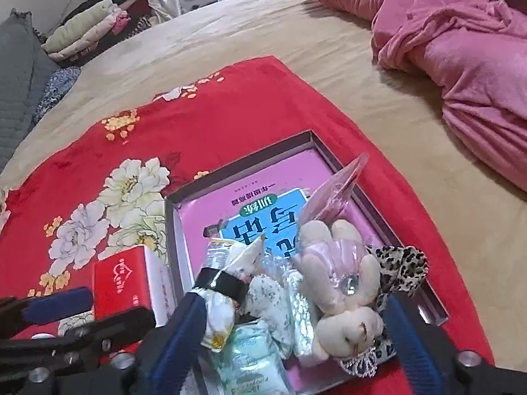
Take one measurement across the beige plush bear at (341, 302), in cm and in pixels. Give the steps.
True size ≈ 10.3 cm
Endpoints: (335, 221), (346, 358)
Apparent size = √((346 - 335)² + (358 - 221)²) = 137 px
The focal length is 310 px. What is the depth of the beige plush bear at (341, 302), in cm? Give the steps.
Depth = focal length · true size / apparent size = 310 · 10.3 / 137 = 23.3 cm
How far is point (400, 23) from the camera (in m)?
0.49
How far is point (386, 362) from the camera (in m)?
0.24
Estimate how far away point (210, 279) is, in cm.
24.6
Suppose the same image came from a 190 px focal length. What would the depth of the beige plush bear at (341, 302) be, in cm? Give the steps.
Depth = focal length · true size / apparent size = 190 · 10.3 / 137 = 14.3 cm
